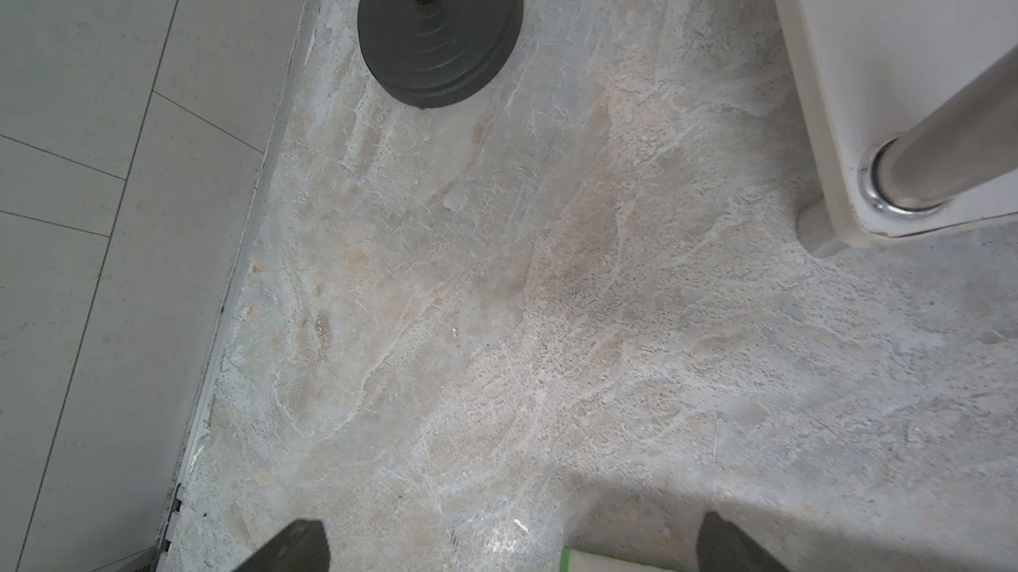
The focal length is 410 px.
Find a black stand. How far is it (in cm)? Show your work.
Position in the image: (439, 16)
Edge pixels: (357, 15), (522, 15)
Apparent size = 522 − 357 = 165 px
Actual size ≈ 11.0 cm
Depth = focal length × actual size ÷ apparent size = 410 × 11.0 ÷ 165 = 27.3 cm
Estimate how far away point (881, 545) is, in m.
0.189
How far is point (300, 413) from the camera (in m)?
0.269
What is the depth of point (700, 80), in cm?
22.8
